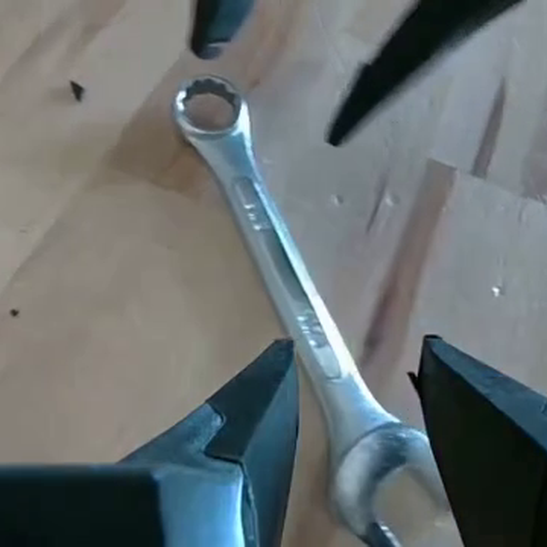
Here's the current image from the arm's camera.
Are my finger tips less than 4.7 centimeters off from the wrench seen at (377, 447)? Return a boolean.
true
